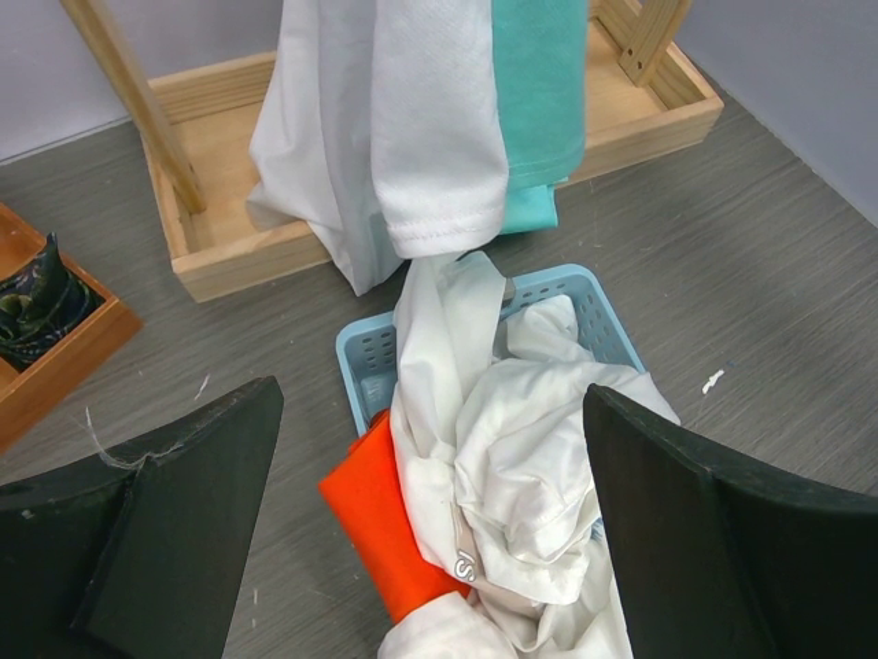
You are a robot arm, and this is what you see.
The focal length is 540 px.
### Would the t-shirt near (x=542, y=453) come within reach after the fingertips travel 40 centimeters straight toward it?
Yes

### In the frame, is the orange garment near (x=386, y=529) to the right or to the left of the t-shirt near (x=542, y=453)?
left

